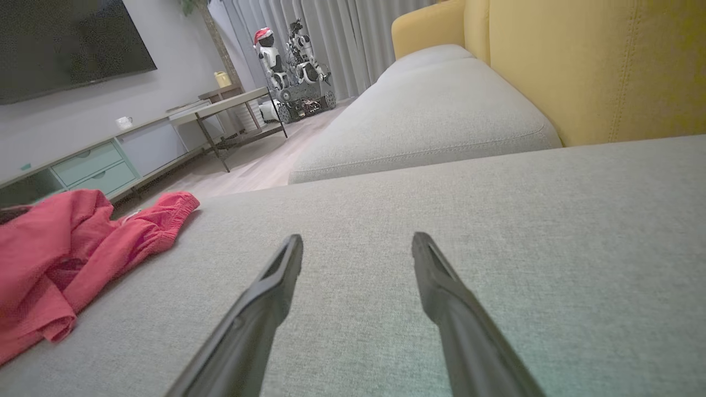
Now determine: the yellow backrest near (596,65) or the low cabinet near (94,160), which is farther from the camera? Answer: the low cabinet
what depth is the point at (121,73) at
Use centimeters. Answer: approximately 213.1 cm
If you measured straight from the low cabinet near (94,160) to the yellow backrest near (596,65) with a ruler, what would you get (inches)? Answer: approximately 97.2 in
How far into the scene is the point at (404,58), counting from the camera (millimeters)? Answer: approximately 2154 mm
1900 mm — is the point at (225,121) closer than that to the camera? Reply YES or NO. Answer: NO
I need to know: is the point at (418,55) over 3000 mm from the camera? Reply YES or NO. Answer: NO
